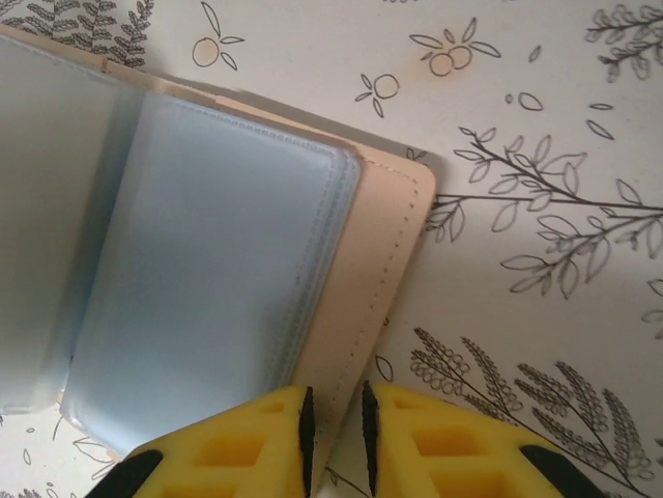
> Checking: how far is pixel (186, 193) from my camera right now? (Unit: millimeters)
101 millimeters
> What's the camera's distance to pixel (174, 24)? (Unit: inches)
4.4 inches
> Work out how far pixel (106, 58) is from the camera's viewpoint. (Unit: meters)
0.120 meters
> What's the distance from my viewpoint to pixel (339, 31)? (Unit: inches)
3.8 inches
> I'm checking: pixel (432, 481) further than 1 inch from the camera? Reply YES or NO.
YES
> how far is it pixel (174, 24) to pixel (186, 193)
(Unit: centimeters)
5.1 centimeters
